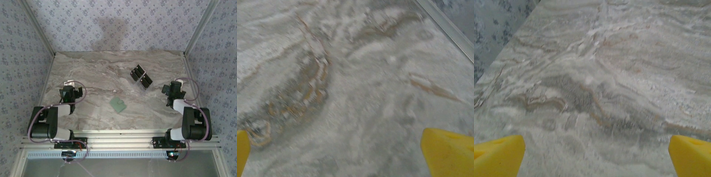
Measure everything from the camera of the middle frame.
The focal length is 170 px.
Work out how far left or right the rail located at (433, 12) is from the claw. right 13.6cm
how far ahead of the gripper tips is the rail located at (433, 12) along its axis roughly 17.8cm
